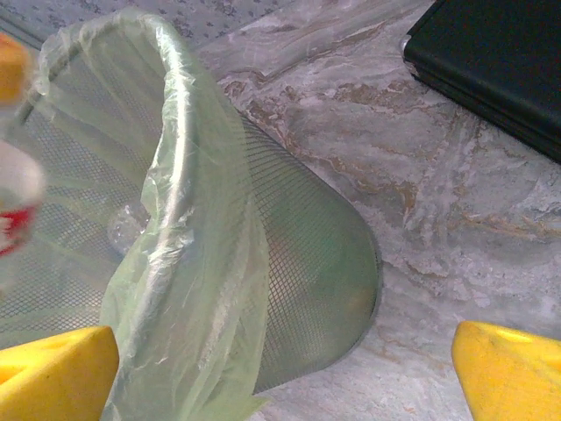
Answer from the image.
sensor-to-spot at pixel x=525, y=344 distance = 3.0 inches
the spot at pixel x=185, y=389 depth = 4.7 inches
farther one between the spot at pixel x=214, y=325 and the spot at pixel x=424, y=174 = The spot at pixel x=424, y=174
